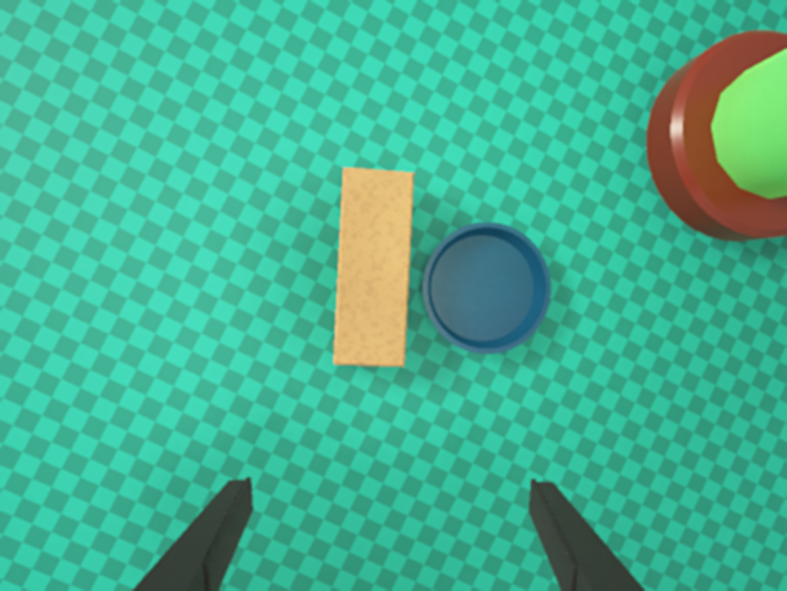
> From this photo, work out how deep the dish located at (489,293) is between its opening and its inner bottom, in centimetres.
0.7
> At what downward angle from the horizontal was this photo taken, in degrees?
84
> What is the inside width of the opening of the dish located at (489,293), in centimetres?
5.1
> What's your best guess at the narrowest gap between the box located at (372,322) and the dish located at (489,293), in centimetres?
0.7
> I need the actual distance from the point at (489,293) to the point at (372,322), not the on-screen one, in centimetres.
5.6
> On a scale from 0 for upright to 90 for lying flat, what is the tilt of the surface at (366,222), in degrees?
90
